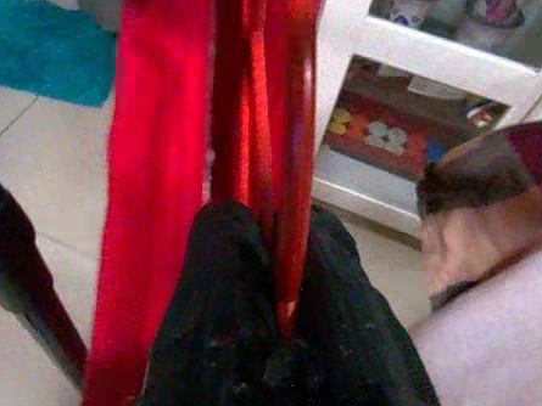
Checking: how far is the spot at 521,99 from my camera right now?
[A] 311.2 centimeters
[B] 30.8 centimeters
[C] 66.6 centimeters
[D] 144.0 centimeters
C
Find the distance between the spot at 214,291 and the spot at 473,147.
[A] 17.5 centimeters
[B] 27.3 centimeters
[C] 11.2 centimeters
B
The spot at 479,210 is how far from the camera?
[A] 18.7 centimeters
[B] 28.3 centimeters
B
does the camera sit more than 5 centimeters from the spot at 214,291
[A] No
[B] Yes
B
